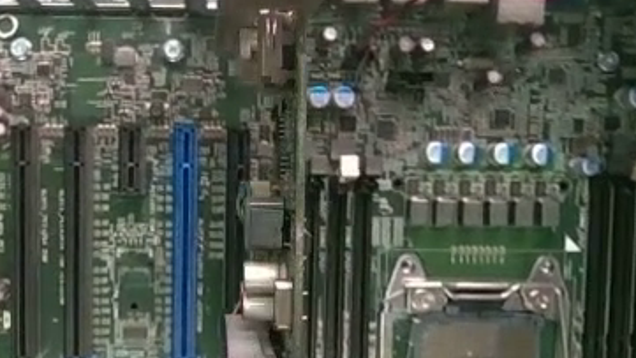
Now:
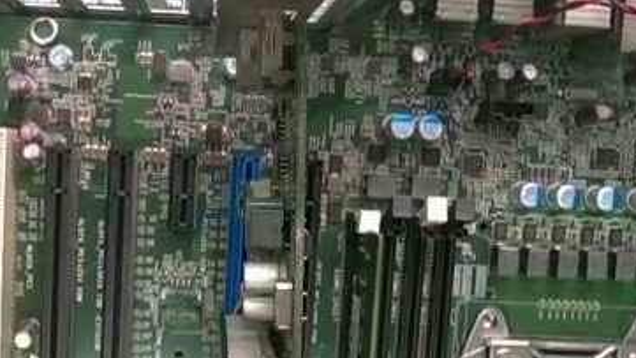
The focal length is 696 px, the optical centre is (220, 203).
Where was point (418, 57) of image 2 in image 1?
[329, 36]
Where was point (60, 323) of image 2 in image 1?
[28, 281]
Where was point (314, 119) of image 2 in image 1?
[242, 93]
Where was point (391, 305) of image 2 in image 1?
[320, 256]
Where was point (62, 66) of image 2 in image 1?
[22, 56]
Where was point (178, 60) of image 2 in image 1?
[123, 47]
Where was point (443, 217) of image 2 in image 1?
[355, 173]
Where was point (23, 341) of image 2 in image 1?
out of view
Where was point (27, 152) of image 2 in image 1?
out of view
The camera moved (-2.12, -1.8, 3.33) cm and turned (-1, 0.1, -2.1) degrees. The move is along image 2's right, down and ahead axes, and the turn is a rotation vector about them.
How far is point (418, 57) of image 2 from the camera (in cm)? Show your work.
In image 1: (329, 36)
Lens distortion: small
With the camera's turn undone = (329, 36) rotated by (1, -0.1, 2.1) degrees = (335, 27)
Shift in x = 335 - 418 = -83 px
Pixels from centre = 335 - 220 = 115 px
Depth = (focal length · move right - pixels from centre · move ahead) / shift = (696 · (-2.12) - 115 · 3.33) / (-83) = (-1475.52 - 382.95) / (-83) = -1858.47 / (-83) = 22.4 cm
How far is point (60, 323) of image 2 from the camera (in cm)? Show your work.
In image 1: (28, 281)
Lens distortion: small
With the camera's turn undone = (28, 281) rotated by (1, -0.1, 2.1) degrees = (25, 262)
Shift in y = 262 - 323 = -61 px
Pixels from centre = 262 - 203 = 59 px
Depth = (focal length · move down - pixels from centre · move ahead) / shift = (696 · (-1.8) - 59 · 3.33) / (-61) = (-1252.8 - 196.47) / (-61) = -1449.27 / (-61) = 23.8 cm
